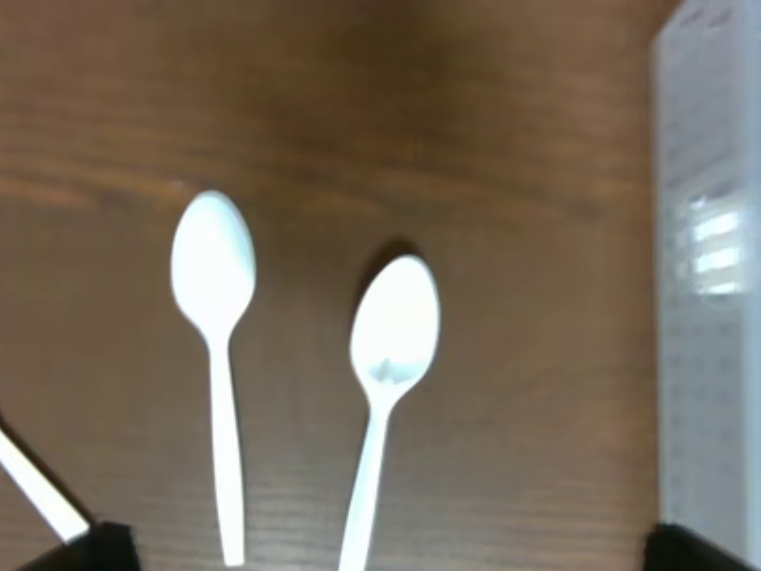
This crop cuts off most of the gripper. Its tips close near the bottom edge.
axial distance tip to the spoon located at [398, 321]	18 cm
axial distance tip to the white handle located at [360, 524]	15 cm
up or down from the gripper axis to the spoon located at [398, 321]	down
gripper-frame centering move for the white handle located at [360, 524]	left 1 cm, then down 13 cm
